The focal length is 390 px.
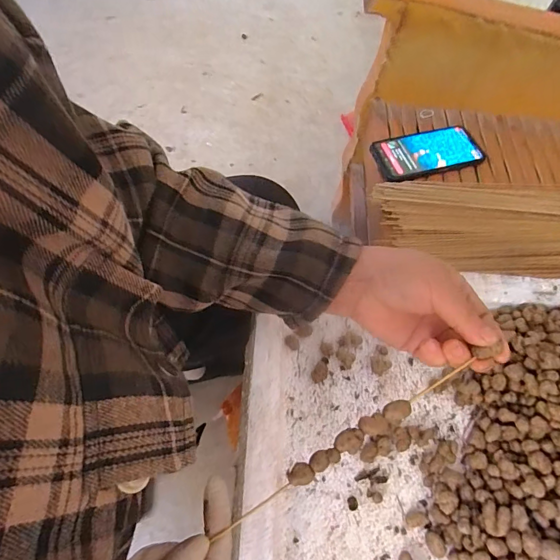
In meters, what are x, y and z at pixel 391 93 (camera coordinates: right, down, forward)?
(0.206, -0.346, 0.730)

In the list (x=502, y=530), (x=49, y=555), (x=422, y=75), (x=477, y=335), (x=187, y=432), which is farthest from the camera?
(x=422, y=75)

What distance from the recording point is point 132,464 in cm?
16.0

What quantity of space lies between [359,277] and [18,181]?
0.210 metres

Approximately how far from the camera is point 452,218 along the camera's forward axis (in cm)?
54.4

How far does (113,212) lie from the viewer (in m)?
0.177

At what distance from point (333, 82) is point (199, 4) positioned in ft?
2.007

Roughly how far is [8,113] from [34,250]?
5.3cm

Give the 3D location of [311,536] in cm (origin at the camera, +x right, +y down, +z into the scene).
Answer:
(2.7, 22.0, 33.8)

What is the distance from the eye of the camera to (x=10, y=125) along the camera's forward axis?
0.129 m

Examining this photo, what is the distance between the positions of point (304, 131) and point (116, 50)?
666mm

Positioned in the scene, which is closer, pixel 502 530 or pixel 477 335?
pixel 477 335

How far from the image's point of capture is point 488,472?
1.183ft

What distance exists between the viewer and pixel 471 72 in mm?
660

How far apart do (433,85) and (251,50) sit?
821 mm

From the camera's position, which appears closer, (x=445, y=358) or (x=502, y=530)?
(x=445, y=358)

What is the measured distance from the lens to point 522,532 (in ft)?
1.041

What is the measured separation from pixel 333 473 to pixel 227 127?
0.923 meters

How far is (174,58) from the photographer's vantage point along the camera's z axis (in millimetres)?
1225

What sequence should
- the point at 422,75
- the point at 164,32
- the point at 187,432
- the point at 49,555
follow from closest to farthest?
the point at 49,555, the point at 187,432, the point at 422,75, the point at 164,32

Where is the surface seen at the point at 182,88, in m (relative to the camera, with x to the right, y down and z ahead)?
(-0.282, -0.555, 1.145)

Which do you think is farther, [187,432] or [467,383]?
[467,383]

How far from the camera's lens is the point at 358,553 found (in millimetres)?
334
